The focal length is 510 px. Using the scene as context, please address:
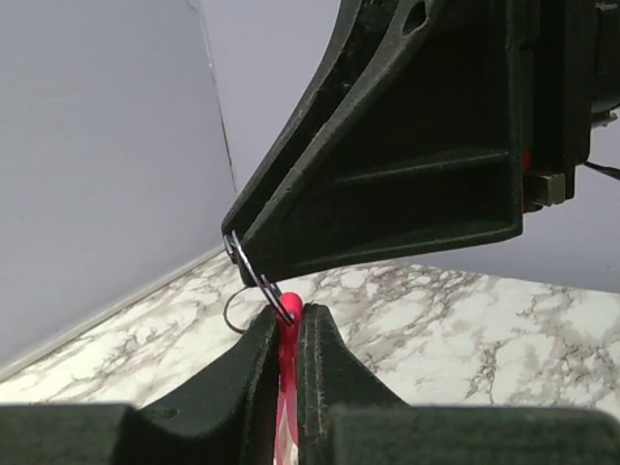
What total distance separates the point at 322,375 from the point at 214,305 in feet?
2.119

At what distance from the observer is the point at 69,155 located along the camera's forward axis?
0.699m

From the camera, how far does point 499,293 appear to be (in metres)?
0.647

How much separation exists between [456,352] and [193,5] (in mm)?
682

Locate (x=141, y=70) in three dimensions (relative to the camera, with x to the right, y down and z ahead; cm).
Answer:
(-25.4, -24.3, 78.0)

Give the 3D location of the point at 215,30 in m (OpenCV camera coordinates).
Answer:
(-0.157, -0.336, 0.865)

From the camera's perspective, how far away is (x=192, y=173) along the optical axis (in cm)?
88.1

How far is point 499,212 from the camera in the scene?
0.148 meters

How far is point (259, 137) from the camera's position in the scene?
895 mm

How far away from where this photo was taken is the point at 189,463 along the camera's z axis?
43 mm

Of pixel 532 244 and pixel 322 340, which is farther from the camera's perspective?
pixel 532 244

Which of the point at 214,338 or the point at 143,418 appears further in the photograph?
the point at 214,338

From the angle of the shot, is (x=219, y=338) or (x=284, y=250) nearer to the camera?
(x=284, y=250)

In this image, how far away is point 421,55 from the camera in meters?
0.137

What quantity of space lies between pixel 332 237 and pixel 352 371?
2.29 inches

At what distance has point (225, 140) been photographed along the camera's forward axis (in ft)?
3.081
